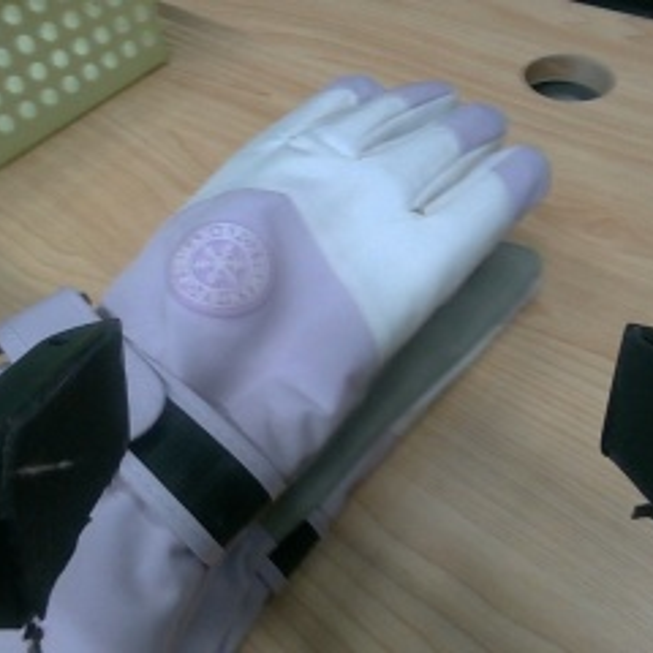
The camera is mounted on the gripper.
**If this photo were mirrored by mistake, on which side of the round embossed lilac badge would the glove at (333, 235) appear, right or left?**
Left.

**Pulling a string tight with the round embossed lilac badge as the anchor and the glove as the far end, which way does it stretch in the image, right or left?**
Right.

